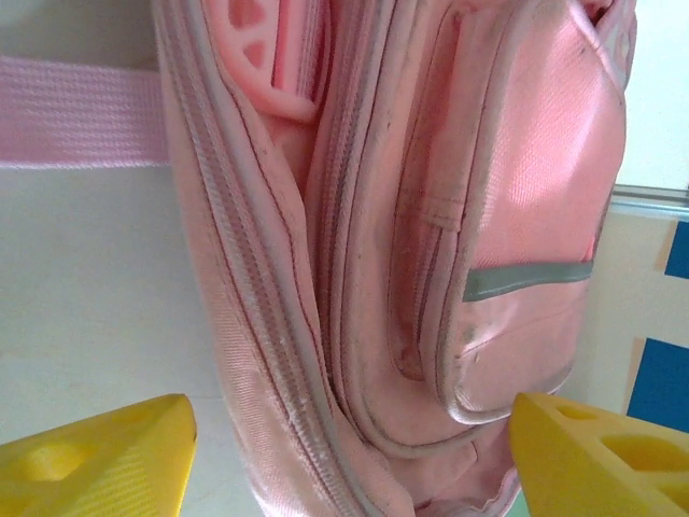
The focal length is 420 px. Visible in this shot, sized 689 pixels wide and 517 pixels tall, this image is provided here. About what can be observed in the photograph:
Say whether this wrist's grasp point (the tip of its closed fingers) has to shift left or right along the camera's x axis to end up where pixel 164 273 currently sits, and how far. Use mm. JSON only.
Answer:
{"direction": "left", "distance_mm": 59}

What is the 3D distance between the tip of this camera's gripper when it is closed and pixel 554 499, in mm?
41

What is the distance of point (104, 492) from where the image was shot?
62 mm

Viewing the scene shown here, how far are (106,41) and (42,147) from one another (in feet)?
0.104

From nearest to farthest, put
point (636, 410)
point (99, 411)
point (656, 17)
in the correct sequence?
point (99, 411), point (656, 17), point (636, 410)

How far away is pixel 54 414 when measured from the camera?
11.7 cm

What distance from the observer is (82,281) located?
0.377 feet

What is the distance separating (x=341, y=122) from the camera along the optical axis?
11.7 cm

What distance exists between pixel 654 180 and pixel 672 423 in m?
0.386

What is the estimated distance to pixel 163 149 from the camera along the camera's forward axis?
12.4 cm

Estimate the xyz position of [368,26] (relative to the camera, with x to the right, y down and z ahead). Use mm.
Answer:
(6, -61, 111)

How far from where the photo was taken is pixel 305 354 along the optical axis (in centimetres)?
10.8

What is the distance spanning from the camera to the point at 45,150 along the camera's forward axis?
0.334ft

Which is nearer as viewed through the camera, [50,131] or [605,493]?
[605,493]

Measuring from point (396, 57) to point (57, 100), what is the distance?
0.086 metres

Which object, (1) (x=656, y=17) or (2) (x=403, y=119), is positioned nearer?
(2) (x=403, y=119)

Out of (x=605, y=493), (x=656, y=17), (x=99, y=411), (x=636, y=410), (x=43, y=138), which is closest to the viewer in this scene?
(x=605, y=493)

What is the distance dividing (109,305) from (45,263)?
2.1 cm

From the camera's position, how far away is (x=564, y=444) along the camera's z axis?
72mm

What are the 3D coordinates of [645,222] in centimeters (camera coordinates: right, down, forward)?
(52.5, -6.2, 73.3)

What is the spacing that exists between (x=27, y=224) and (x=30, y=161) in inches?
0.60

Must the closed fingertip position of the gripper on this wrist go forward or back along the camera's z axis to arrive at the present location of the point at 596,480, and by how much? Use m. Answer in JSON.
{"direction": "back", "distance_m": 0.031}

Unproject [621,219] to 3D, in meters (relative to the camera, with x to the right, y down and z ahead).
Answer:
(0.496, -0.069, 0.752)

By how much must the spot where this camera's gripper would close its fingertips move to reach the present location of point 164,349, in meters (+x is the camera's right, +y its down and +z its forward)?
(-0.061, -0.005, 0.046)

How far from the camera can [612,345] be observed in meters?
0.701

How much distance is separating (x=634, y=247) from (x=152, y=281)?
821mm
